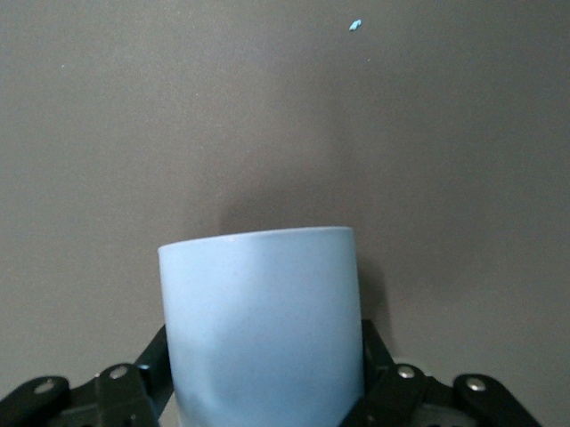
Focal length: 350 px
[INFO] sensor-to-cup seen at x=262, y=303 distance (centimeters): 9.8
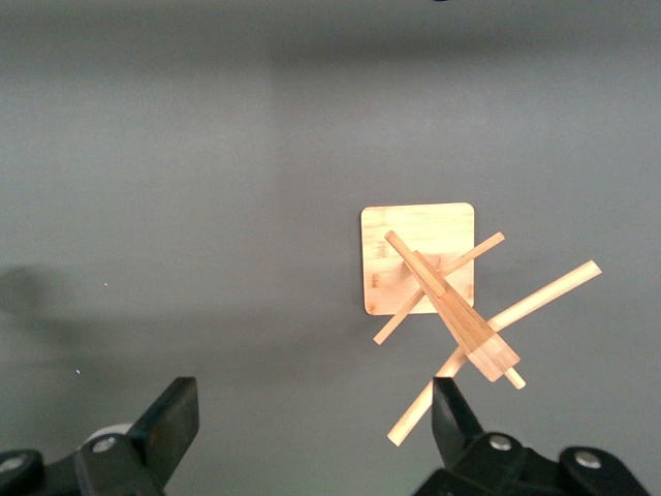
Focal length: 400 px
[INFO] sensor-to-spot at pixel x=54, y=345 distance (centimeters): 63.7
